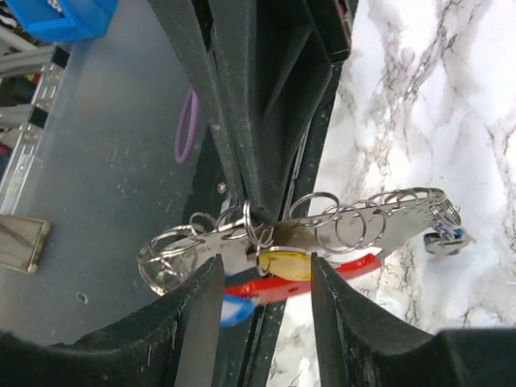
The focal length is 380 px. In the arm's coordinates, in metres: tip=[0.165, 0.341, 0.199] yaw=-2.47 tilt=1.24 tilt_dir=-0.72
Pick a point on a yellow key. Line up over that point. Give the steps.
Yellow key: at (285, 262)
Going straight down, the gripper lands at: (282, 271)
Offset right in the picture ≈ 0.002 m
Offset up in the picture ≈ 0.004 m
Picture right, in the arm's axes = (cos(yaw), sin(yaw)) = (cos(-2.47), sin(-2.47)) = (-0.783, -0.622)
Picture up, in the arm's axes = (-sin(yaw), cos(yaw)) = (0.622, -0.783)
Move = offset right × picture right + offset up × picture up = 0.002 × (-0.783, -0.622) + 0.004 × (0.622, -0.783) = (0.001, -0.004) m
Target = tip + move = (0.165, 0.341) + (0.001, -0.004) = (0.166, 0.337) m
Distance to move = √(0.001² + (-0.004)²) = 0.004 m
Lined up already (within 0.02 m)? 0.004 < 0.02, so yes
